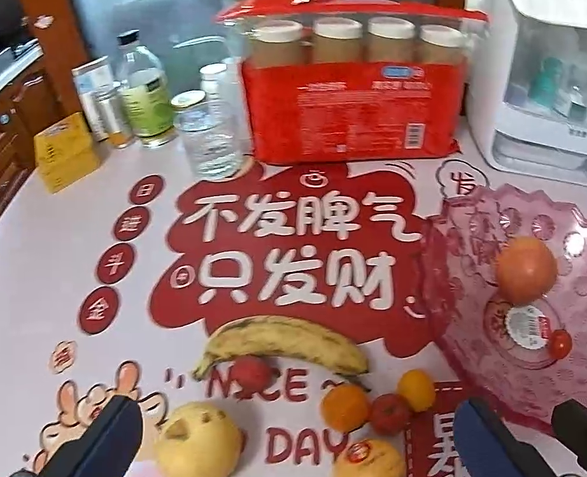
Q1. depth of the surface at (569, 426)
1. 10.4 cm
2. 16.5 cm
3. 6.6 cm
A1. 1.

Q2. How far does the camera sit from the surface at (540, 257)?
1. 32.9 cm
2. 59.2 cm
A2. 1.

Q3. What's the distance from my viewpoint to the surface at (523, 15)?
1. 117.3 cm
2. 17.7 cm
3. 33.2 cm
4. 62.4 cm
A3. 3.

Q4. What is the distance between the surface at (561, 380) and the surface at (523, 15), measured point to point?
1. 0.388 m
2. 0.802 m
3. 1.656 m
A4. 1.

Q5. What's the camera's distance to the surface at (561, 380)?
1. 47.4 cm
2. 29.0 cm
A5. 2.

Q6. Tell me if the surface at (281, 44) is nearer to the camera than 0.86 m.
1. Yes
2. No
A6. 1.

